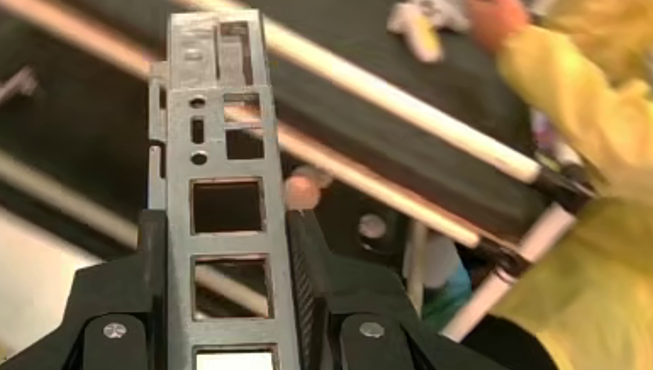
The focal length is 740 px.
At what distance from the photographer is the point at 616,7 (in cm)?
138.7

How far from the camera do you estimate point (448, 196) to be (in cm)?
100.0

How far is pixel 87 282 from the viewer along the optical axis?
131mm

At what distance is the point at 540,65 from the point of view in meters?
1.121

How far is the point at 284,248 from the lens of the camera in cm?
16.5

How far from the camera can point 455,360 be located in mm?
120

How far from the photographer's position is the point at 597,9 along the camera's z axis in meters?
1.404

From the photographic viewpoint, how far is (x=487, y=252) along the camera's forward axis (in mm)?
1038
